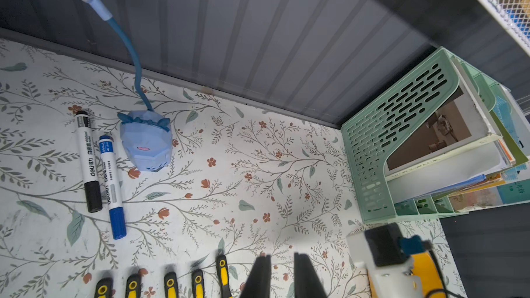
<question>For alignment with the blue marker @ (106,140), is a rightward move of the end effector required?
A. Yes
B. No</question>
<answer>B</answer>
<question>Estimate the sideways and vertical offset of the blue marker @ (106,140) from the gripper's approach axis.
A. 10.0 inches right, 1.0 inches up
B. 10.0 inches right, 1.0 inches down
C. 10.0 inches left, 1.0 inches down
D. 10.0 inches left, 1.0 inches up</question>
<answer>C</answer>
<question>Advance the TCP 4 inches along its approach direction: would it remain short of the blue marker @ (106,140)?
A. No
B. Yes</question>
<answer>B</answer>
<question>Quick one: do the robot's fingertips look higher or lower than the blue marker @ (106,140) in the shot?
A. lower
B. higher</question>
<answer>A</answer>
